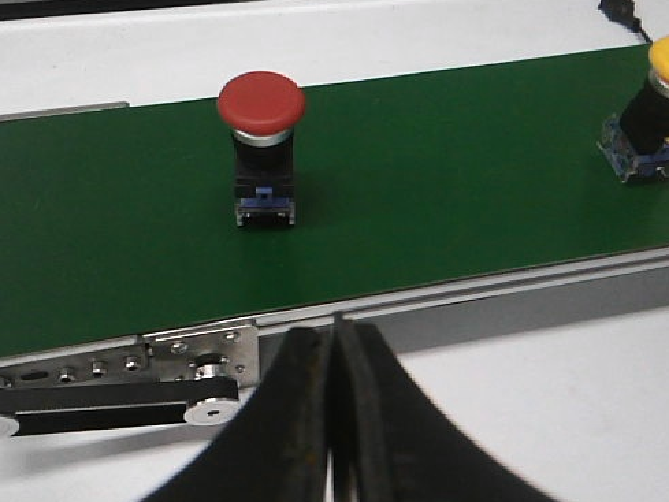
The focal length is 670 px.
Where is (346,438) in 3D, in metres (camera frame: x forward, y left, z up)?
(0.107, -0.002, -0.029)

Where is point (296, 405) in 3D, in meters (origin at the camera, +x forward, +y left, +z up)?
(0.090, 0.005, -0.020)

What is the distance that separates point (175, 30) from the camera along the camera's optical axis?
0.527 meters

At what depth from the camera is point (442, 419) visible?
86mm

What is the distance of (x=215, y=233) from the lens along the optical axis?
0.337 metres

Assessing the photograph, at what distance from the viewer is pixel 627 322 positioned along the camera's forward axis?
0.400 meters

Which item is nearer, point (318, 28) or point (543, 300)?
point (543, 300)

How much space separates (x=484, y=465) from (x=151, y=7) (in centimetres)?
54.8

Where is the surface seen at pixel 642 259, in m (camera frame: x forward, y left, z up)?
(0.350, -0.158, -0.004)

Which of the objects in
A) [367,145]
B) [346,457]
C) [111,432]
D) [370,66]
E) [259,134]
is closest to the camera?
[346,457]

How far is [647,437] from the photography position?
0.361 m

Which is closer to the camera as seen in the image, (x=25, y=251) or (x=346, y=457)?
(x=346, y=457)

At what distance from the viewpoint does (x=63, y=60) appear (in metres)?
0.501

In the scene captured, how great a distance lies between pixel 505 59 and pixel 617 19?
11.1 centimetres

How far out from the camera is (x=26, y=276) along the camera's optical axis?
0.318 m

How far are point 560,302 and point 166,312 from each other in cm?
21.1

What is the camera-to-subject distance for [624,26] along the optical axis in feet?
1.819

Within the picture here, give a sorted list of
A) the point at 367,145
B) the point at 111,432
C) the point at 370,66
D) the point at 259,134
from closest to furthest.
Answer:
the point at 259,134 < the point at 111,432 < the point at 367,145 < the point at 370,66

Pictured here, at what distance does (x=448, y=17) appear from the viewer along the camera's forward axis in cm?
55.2

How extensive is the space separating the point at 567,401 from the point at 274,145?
213 millimetres

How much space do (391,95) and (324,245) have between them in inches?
4.63

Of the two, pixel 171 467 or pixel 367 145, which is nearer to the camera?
pixel 171 467

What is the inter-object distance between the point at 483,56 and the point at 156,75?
25.5 cm
